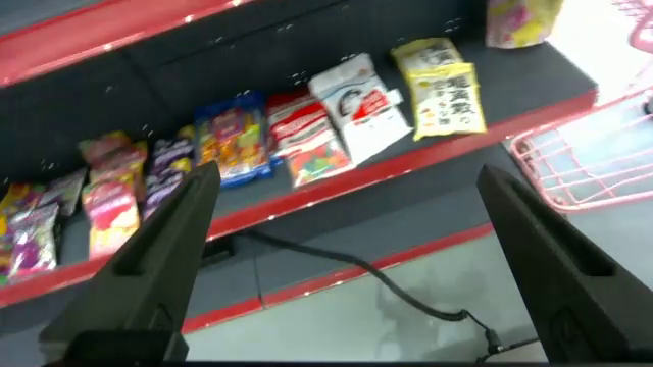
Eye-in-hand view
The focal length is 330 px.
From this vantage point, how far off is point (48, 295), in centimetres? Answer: approximately 113.2 centimetres
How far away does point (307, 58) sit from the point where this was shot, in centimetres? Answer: approximately 77.7 centimetres
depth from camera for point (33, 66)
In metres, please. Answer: approximately 0.342 metres
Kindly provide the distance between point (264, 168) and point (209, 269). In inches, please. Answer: approximately 20.8 inches
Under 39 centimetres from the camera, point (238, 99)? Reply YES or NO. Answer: NO
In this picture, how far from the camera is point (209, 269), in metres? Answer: approximately 1.056 metres
